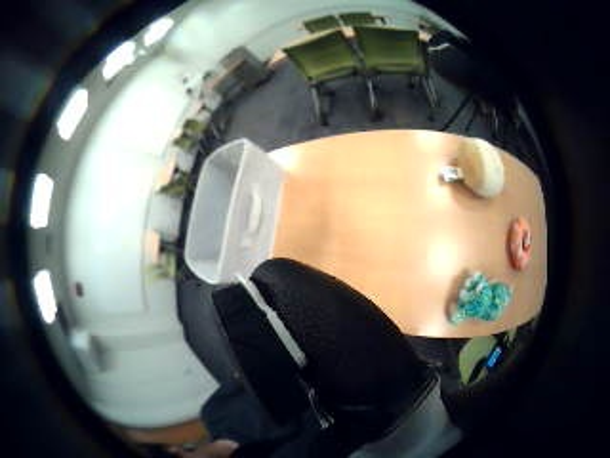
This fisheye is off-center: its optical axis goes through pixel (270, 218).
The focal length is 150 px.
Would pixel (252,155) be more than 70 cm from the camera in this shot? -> nope
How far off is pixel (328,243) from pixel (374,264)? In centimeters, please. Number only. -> 11.6
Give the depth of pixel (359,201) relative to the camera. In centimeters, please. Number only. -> 31.3
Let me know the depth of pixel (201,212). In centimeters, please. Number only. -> 46.3
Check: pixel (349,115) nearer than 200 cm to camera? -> yep
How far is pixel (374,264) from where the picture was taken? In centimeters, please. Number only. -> 27.2
